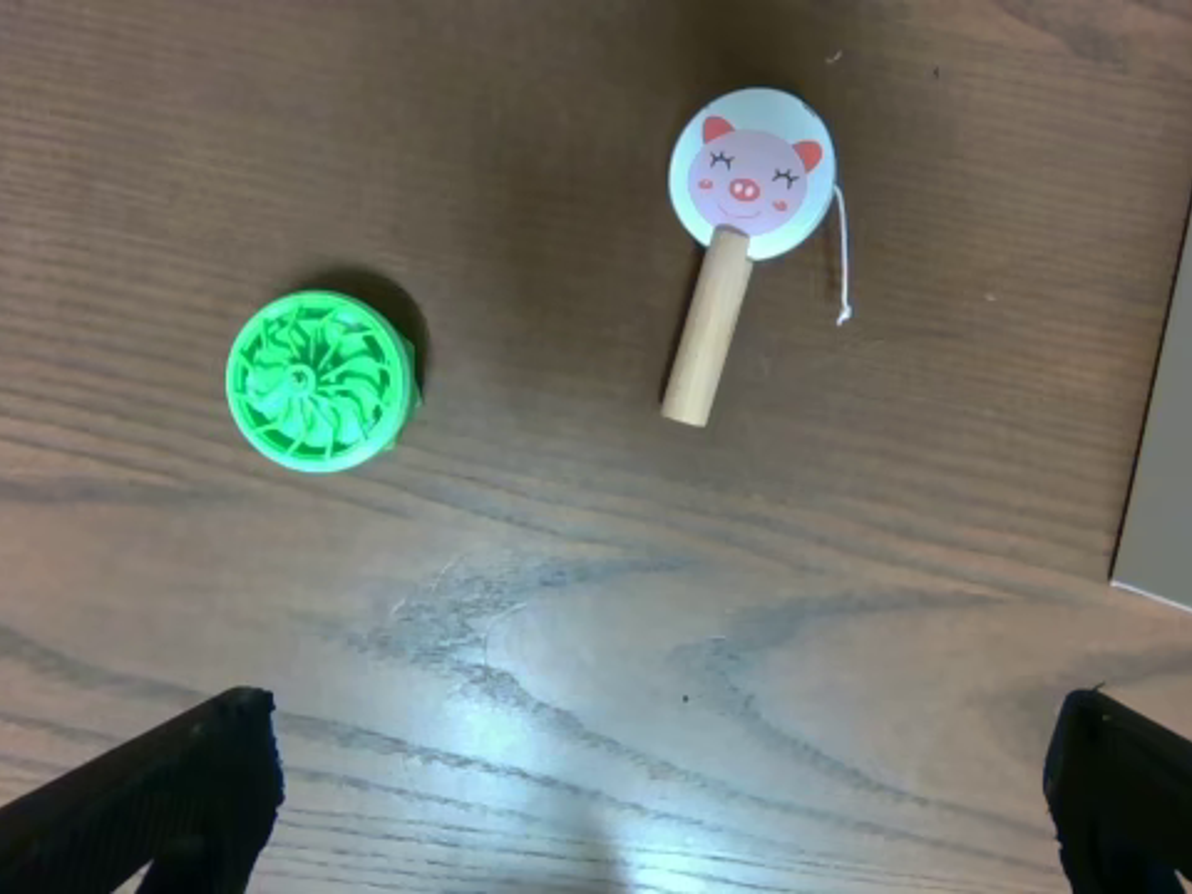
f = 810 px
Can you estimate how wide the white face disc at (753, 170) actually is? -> About 4.9 cm.
